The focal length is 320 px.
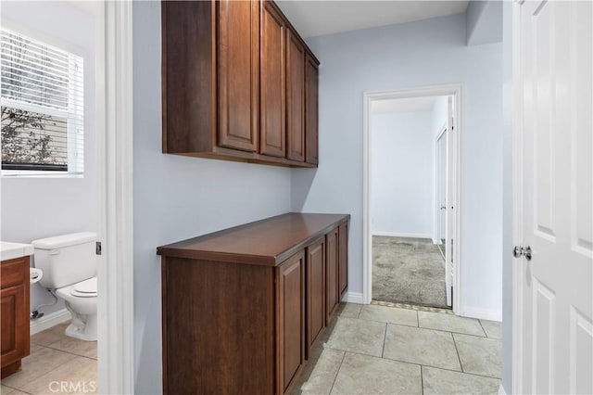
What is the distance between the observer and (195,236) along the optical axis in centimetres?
191

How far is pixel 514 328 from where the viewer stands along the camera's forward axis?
1.57 m

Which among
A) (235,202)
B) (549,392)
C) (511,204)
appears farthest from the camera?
(235,202)

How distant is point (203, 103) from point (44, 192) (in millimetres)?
1868

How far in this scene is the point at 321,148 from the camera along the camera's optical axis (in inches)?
131

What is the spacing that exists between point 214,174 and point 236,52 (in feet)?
2.55

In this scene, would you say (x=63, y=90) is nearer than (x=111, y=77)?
No

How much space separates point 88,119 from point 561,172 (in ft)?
11.0

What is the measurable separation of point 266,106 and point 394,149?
215 inches

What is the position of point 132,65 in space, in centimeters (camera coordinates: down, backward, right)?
(-60, -146, -74)

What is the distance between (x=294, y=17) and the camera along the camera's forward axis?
9.61ft

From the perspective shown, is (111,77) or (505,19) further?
(505,19)

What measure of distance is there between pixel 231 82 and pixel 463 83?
222 centimetres

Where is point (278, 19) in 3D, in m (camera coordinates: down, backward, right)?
(-1.29, -2.32, -0.13)

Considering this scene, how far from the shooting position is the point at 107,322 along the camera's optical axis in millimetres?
1411

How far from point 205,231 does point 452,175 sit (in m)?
2.37

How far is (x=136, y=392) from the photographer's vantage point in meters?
1.51

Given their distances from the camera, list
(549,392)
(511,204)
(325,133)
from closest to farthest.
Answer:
1. (549,392)
2. (511,204)
3. (325,133)

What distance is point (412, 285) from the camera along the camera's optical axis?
3.74 meters

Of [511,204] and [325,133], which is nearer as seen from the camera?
[511,204]

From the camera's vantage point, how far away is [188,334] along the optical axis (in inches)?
62.4

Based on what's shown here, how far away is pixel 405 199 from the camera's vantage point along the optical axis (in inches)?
276

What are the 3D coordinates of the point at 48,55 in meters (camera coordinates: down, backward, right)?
(-1.15, -2.61, -2.01)
